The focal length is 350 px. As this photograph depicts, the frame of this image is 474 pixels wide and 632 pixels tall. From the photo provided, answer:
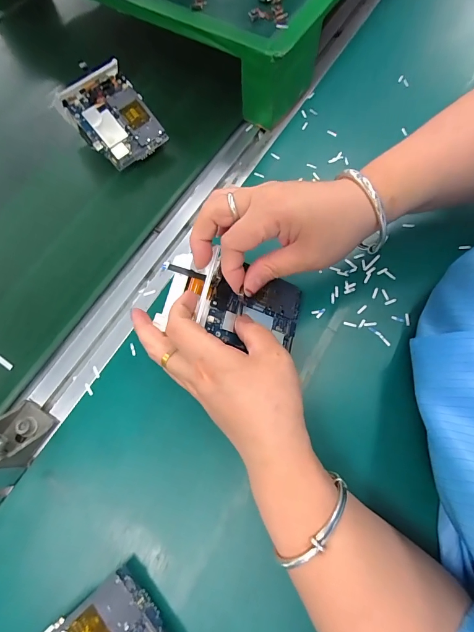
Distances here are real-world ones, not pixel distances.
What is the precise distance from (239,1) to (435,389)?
397 mm

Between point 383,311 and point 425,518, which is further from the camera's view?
point 383,311

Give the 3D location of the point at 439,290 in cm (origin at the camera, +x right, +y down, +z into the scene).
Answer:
(15.8, -2.0, 27.2)

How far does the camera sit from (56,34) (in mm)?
527

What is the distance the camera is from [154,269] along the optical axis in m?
0.354

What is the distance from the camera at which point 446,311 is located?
0.250 meters

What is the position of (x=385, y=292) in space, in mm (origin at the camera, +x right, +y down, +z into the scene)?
(138, -22, 324)

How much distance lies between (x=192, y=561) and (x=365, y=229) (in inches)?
10.95

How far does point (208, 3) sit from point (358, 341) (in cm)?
36.1

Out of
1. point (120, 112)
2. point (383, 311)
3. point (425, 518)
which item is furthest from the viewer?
point (120, 112)

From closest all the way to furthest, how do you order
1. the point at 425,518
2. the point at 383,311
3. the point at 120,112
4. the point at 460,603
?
the point at 460,603, the point at 425,518, the point at 383,311, the point at 120,112

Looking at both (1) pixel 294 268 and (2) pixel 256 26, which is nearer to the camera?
(1) pixel 294 268

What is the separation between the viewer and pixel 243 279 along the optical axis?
259mm

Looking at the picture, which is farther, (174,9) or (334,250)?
(174,9)

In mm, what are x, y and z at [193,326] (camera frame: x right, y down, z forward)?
(-29, 7, 236)

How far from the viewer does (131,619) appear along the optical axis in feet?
0.738

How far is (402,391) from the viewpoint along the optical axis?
0.973 ft

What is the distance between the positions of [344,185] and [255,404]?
159mm

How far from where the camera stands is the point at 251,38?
1.065 feet

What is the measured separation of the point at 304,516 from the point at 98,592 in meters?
0.147

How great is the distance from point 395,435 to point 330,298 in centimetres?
12.7

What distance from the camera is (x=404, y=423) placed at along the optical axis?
28.7 centimetres

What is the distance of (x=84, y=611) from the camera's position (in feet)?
0.720
